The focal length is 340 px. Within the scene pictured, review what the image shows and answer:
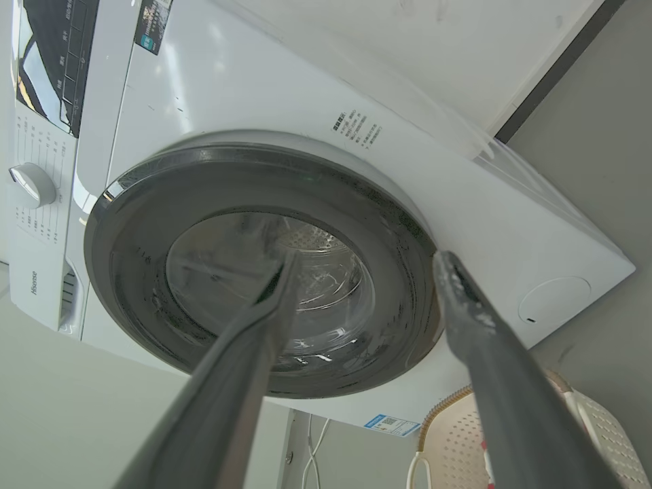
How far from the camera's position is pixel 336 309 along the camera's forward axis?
581 millimetres

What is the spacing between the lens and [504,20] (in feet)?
2.52

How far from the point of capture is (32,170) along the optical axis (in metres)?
0.44

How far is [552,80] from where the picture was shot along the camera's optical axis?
0.83 m

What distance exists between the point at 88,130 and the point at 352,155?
0.30 meters

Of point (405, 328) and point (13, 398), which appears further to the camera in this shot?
point (13, 398)

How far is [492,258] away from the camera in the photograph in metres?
0.45

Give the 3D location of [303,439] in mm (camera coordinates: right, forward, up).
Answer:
(-94, 1468, -850)

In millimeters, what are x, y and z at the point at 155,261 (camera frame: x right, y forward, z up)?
(-226, 471, -23)

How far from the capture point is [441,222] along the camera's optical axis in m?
0.42

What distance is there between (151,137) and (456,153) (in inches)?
13.51

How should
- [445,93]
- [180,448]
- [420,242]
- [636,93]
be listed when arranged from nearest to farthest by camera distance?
[180,448], [420,242], [636,93], [445,93]

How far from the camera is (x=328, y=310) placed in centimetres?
59.2

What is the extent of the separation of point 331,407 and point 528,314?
17.64 inches

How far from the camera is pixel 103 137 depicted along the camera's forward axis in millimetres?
396

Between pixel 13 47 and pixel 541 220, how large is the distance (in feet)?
2.10

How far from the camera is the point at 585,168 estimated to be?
0.66 meters

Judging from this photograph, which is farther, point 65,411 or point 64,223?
point 65,411

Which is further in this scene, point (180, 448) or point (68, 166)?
point (68, 166)

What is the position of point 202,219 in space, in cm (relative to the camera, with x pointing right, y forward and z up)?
(-14.8, 42.0, 3.1)

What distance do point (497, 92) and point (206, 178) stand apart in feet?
2.84

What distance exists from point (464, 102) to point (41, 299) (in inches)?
41.03

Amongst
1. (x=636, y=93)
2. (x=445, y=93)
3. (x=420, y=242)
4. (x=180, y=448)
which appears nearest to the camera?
(x=180, y=448)
